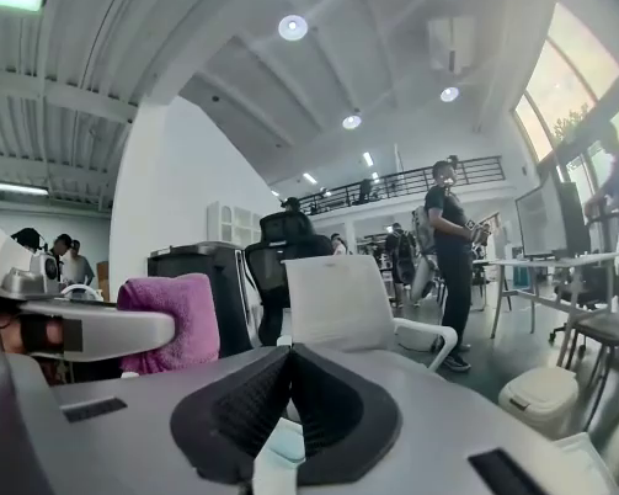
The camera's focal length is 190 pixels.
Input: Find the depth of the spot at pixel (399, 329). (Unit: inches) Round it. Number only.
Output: 30
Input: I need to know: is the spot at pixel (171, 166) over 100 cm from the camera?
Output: yes
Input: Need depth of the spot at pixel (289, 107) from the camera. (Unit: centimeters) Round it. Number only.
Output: 504
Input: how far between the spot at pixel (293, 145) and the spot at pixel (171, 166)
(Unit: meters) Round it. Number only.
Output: 5.50
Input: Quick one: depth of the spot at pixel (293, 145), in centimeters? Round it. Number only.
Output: 648
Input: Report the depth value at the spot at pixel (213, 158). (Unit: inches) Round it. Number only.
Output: 101
